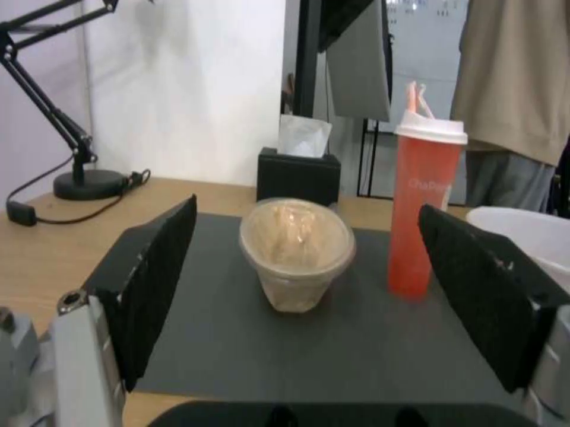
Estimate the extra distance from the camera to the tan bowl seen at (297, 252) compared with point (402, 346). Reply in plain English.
107 mm.
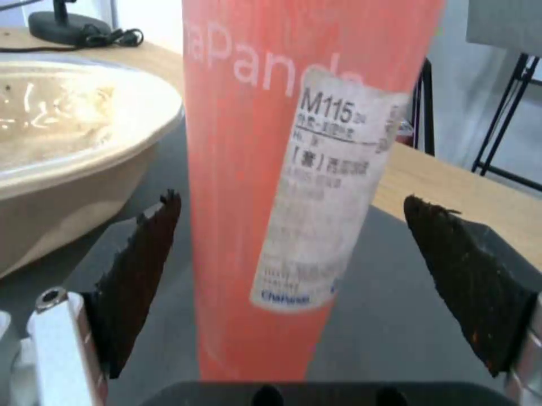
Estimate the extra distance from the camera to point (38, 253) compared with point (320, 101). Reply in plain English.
104 mm.
